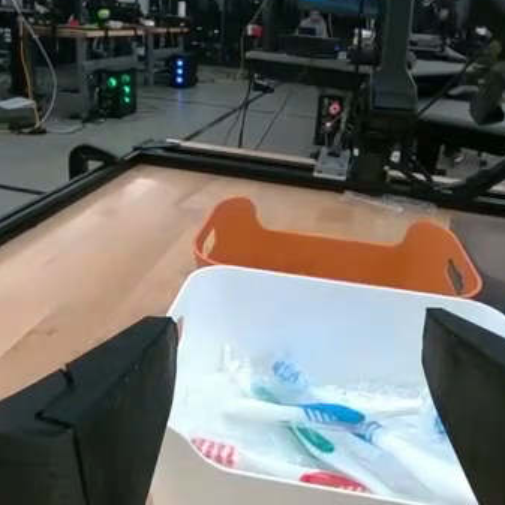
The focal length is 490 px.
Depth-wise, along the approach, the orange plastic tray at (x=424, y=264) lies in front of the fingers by 297 millimeters.
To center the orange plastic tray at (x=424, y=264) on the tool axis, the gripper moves 138 millimeters right and 109 millimeters down.
